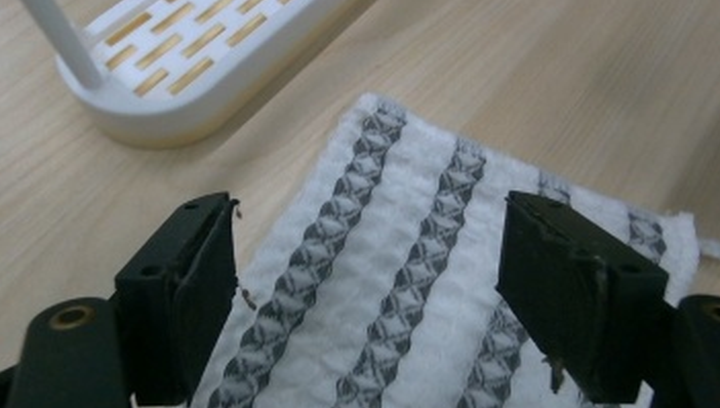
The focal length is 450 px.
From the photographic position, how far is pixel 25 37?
0.177 metres

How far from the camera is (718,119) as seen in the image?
204 mm

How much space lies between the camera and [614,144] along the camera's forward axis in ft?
0.628

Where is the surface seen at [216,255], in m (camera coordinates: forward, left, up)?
(0.082, 0.027, -0.010)

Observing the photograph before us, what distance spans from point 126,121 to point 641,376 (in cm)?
15.6

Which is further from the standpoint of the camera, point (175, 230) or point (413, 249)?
point (413, 249)

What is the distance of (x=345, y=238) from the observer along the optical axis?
0.156 m

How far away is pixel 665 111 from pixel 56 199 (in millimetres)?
252

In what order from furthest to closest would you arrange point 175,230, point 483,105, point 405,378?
point 483,105 > point 405,378 > point 175,230

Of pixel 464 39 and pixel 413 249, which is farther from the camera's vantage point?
pixel 464 39

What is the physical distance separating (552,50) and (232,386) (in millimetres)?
195

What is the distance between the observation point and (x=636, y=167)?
0.618 feet

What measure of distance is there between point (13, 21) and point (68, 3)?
0.078 ft

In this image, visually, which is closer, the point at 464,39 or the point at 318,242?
the point at 318,242

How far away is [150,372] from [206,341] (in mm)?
12

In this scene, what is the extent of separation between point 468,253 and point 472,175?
0.030 meters

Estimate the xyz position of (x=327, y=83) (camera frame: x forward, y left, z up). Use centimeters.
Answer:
(18.6, 1.4, 5.1)

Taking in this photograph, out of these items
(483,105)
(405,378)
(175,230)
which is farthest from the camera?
(483,105)

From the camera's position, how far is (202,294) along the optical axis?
0.246ft

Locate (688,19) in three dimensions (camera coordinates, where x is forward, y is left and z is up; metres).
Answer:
(0.227, -0.163, 0.092)

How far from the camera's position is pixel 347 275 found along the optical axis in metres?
0.152

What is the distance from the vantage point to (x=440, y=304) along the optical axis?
0.496ft

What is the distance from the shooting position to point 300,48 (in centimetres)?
18.5
